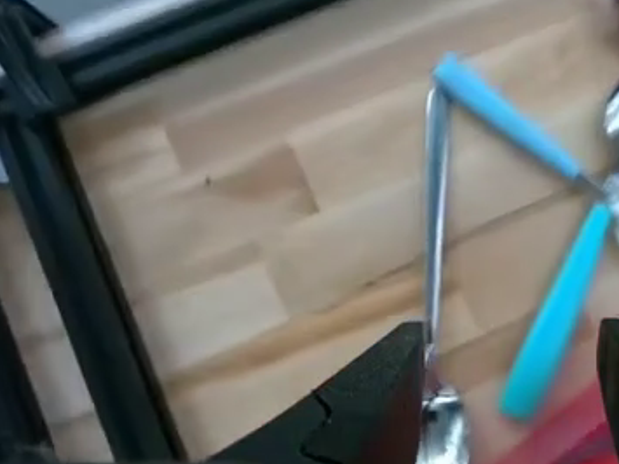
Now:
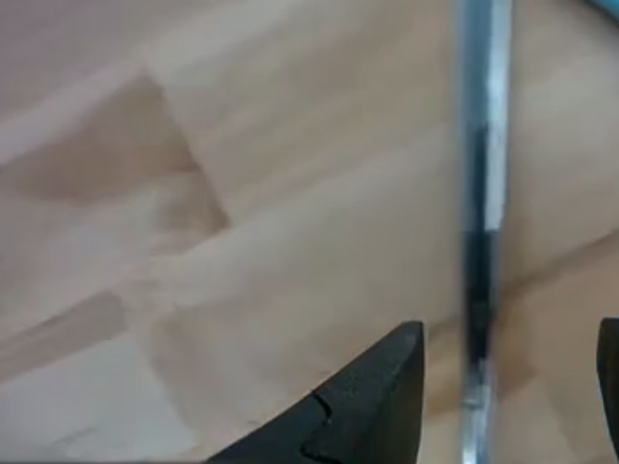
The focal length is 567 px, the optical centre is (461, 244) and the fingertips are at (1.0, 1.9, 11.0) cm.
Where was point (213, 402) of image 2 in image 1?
[300, 298]
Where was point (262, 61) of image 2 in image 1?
[339, 141]
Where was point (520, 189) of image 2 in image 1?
[452, 201]
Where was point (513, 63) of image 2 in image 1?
[450, 146]
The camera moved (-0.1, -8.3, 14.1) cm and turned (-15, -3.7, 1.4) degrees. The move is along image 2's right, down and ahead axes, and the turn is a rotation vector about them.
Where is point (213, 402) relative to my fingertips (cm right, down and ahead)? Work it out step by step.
In image 1: (300, 298)
Lens distortion: small
With the camera's turn undone = (300, 298) rotated by (15, 3.7, -1.4) degrees = (337, 152)
Parallax in y = 152 - 402 = -250 px
Pixels from centre = 152 - 244 = -92 px
Depth = (focal length × move down - pixels from centre × move ahead) / parallax = (567 × (-8.3) - (-92) × 14.1) / (-250) = (-4706.1 - (-1297.2)) / (-250) = -3408.9 / (-250) = 13.6 cm
Right of the camera = (x - centre x) × depth / focal length = (213 - 461) × 13.6 / 567 = -5.9 cm
Down from the camera = (y - centre y) × depth / focal length = (402 - 244) × 13.6 / 567 = 3.8 cm
Offset = (right, down, depth) - fingertips = (-5.9, 3.8, 13.6) - (1.0, 1.9, 11.0) = (-6.9, 1.9, 2.6) cm
Between the fingers? no
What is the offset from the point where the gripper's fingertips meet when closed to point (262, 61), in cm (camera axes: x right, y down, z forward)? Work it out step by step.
In image 1: (339, 141)
Lens distortion: small
With the camera's turn undone = (339, 141) rotated by (15, 3.7, -1.4) degrees = (364, -19)
Parallax in x = 364 - 262 = 102 px
Pixels from centre = 364 - 461 = -97 px
Depth = (focal length × move right - pixels from centre × move ahead) / parallax = (567 × (-0.1) - (-97) × 14.1) / 102 = (-56.7 - (-1367.7)) / 102 = 1311 / 102 = 12.9 cm
Right of the camera = (x - centre x) × depth / focal length = (262 - 461) × 12.9 / 567 = -4.5 cm
Down from the camera = (y - centre y) × depth / focal length = (61 - 244) × 12.9 / 567 = -4.2 cm
Offset = (right, down, depth) - fingertips = (-4.5, -4.2, 12.9) - (1.0, 1.9, 11.0) = (-5.5, -6.1, 1.9) cm
Between the fingers? no
